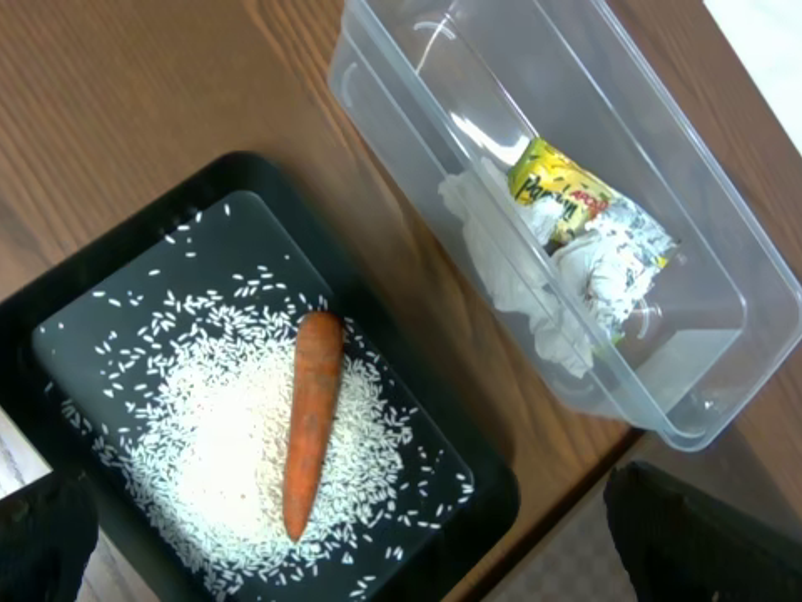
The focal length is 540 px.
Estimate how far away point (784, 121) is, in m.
0.456
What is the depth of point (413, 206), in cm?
36.6
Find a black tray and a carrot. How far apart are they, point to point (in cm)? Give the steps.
Black tray: at (12, 345), depth ≈ 29.6 cm
Carrot: at (319, 340), depth ≈ 31.3 cm
Offset in the image plane ≈ 16.8 cm
Depth offset = 31.3 − 29.6 = 1.7 cm
Distance = √(offset in the image plane² + depth offset²) = √(16.8² + 1.7²) = 16.9 cm
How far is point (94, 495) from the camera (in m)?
0.294
